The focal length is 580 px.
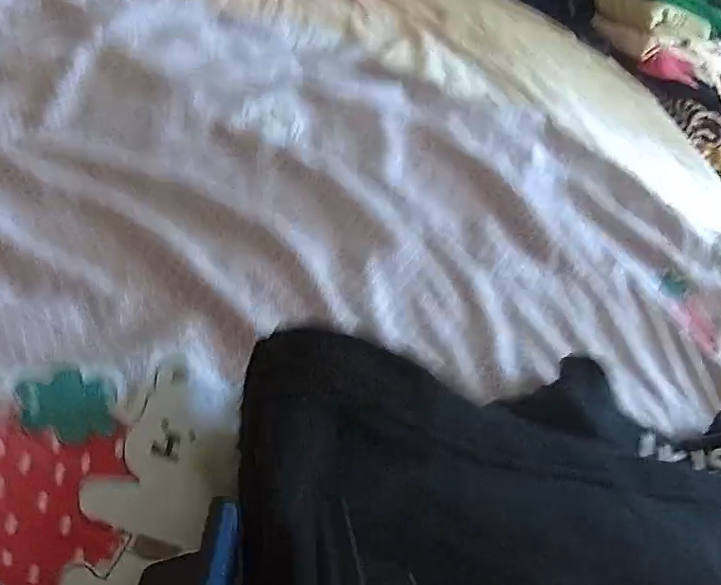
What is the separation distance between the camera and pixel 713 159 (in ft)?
4.631

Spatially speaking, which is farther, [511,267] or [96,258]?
[511,267]

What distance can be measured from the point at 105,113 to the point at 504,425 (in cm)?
23.0

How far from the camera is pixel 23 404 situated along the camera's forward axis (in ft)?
0.473

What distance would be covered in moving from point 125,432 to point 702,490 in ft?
0.777

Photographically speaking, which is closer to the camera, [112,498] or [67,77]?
[112,498]

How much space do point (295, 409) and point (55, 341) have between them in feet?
0.263

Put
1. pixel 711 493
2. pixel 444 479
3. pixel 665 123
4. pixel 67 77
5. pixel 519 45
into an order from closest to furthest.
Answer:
pixel 444 479
pixel 711 493
pixel 67 77
pixel 519 45
pixel 665 123

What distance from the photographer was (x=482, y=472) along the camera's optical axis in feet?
0.569

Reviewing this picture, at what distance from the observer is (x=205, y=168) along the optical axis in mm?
252

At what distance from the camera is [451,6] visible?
0.983 metres

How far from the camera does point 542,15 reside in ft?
4.697

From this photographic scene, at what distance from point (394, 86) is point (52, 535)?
38.8 centimetres

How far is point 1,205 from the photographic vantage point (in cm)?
19.6

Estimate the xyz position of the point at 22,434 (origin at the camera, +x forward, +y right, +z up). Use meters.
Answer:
(0.138, -0.093, -0.038)

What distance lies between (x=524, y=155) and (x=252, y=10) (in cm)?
33.0

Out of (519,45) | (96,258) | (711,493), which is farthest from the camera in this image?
(519,45)

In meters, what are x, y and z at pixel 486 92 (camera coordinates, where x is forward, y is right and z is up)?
(0.607, 0.142, 0.221)

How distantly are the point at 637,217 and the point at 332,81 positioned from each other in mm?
270

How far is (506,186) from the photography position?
0.334 meters

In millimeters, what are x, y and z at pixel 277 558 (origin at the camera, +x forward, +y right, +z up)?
(121, -18, -60)

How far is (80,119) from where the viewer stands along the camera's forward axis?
0.253 m

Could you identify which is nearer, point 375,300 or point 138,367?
point 138,367
